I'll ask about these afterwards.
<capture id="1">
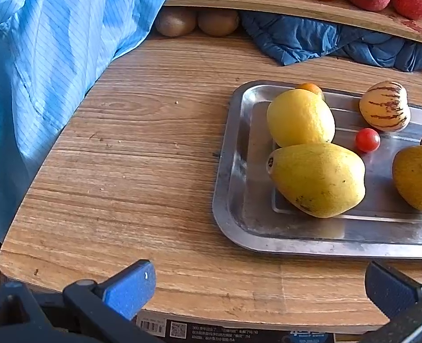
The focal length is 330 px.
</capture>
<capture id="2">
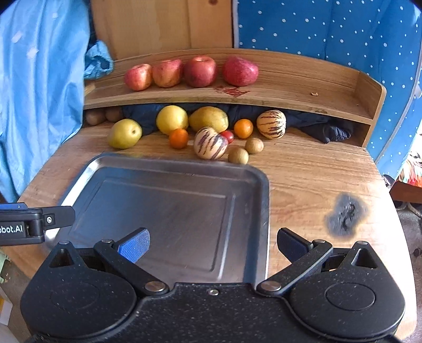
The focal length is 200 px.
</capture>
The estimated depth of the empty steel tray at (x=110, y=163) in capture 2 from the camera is thirty centimetres.
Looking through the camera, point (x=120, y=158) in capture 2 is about twenty-nine centimetres away.
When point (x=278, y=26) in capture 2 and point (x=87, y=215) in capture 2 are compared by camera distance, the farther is point (x=278, y=26) in capture 2.
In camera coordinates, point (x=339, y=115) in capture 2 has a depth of twenty-eight centimetres.
